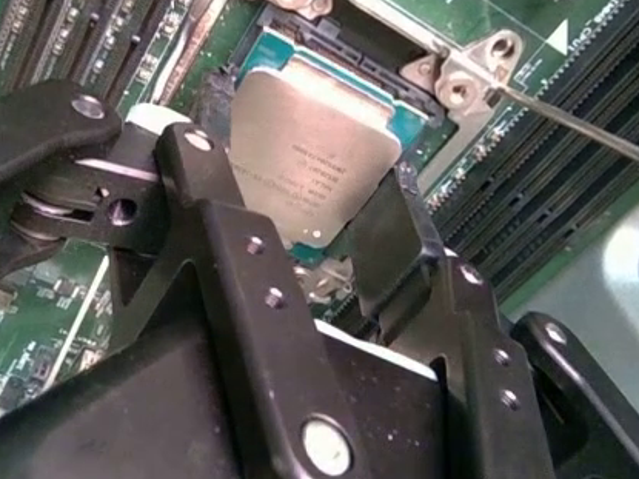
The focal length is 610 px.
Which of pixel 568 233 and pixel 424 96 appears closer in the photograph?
pixel 424 96

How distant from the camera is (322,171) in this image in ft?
0.485

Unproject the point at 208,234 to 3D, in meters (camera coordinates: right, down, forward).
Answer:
(-0.015, -0.001, 0.083)

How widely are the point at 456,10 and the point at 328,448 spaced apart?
0.357 feet

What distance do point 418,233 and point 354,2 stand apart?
50 mm

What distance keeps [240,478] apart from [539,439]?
0.148ft

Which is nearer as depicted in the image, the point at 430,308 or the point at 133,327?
the point at 133,327

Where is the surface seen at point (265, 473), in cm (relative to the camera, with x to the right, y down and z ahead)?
(-0.5, 2.3, 6.1)

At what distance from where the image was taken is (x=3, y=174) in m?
0.077

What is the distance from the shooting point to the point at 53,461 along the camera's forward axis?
53 mm

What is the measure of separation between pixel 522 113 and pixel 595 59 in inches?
0.79

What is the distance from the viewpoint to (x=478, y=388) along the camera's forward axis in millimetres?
90

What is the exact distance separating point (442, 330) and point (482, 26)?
7.4 cm

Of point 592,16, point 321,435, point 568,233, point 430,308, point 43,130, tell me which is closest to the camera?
point 321,435

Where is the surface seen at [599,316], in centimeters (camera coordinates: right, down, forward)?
(7.6, 2.0, 17.6)

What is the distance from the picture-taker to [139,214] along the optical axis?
4.14 inches

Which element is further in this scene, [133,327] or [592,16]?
[592,16]

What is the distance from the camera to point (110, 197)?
0.333 feet

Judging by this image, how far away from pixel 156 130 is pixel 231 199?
3.0cm

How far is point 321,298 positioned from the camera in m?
0.185

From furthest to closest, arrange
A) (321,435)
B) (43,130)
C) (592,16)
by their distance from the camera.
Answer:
(592,16)
(43,130)
(321,435)

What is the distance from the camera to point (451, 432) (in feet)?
0.284

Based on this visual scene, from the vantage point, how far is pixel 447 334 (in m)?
0.107
